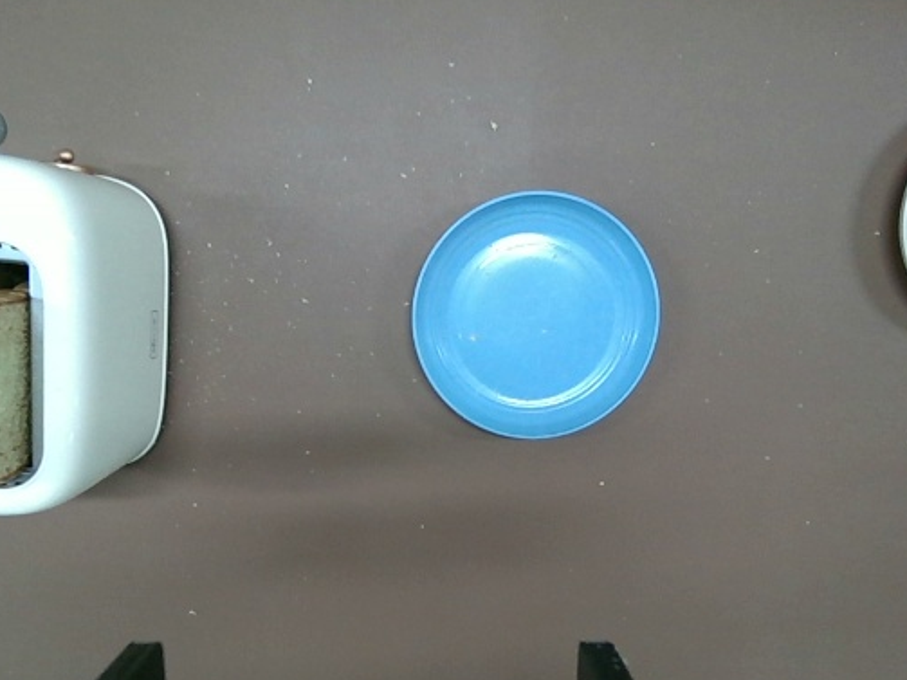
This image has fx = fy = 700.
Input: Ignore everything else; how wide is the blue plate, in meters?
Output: Approx. 0.199 m
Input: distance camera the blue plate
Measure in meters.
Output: Approx. 0.570 m
